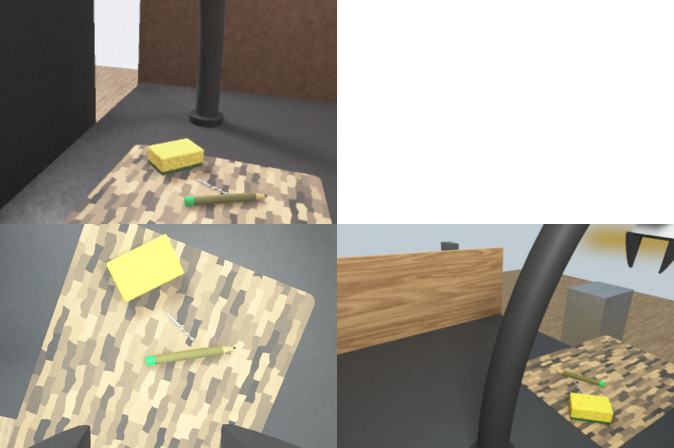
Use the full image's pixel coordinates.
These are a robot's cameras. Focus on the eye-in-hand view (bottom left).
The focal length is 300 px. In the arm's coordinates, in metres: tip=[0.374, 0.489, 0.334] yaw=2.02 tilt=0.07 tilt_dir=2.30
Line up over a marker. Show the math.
Marker: pixel (188, 355)
Spot straight below the gripper: (121, 334)
Offset right in the picture ≈ 0.096 m
Offset up in the picture ≈ -0.031 m
Picture right, in the arm's axes = (cos(yaw), sin(yaw)) = (cos(2.02), sin(2.02)) = (-0.434, 0.901)
Picture up, in the arm's axes = (-sin(yaw), cos(yaw)) = (-0.901, -0.434)
Move = offset right * picture right + offset up * picture up = 0.096 * (-0.434, 0.901) + (-0.031) * (-0.901, -0.434) = (-0.014, 0.100) m
New position = tip + move = (0.374, 0.489) + (-0.014, 0.100) = (0.360, 0.589) m
Distance to move = sqrt((-0.014)^2 + 0.100^2) = 0.101 m
Lined up before the move (within 0.02 m)? 0.101 >= 0.02, so no
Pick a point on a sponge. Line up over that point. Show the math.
Sponge: pixel (144, 268)
Spot straight below the gripper: (121, 334)
Offset right in the picture ≈ 0.030 m
Offset up in the picture ≈ 0.095 m
Picture right, in the arm's axes = (cos(yaw), sin(yaw)) = (cos(2.02), sin(2.02)) = (-0.434, 0.901)
Picture up, in the arm's axes = (-sin(yaw), cos(yaw)) = (-0.901, -0.434)
Move = offset right * picture right + offset up * picture up = 0.030 * (-0.434, 0.901) + 0.095 * (-0.901, -0.434) = (-0.099, -0.014) m
New position = tip + move = (0.374, 0.489) + (-0.099, -0.014) = (0.275, 0.475) m
Distance to move = sqrt((-0.099)^2 + (-0.014)^2) = 0.100 m
Lined up before the move (within 0.02 m)? 0.100 >= 0.02, so no
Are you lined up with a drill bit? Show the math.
Drill bit: pixel (178, 325)
Spot straight below the gripper: (121, 334)
Offset right in the picture ≈ 0.084 m
Offset up in the picture ≈ 0.013 m
Picture right, in the arm's axes = (cos(yaw), sin(yaw)) = (cos(2.02), sin(2.02)) = (-0.434, 0.901)
Picture up, in the arm's axes = (-sin(yaw), cos(yaw)) = (-0.901, -0.434)
Move = offset right * picture right + offset up * picture up = 0.084 * (-0.434, 0.901) + 0.013 * (-0.901, -0.434) = (-0.048, 0.070) m
New position = tip + move = (0.374, 0.489) + (-0.048, 0.070) = (0.326, 0.559) m
Distance to move = sqrt((-0.048)^2 + 0.070^2) = 0.085 m
Lined up (within 0.02 m)? 0.085 >= 0.02, so no
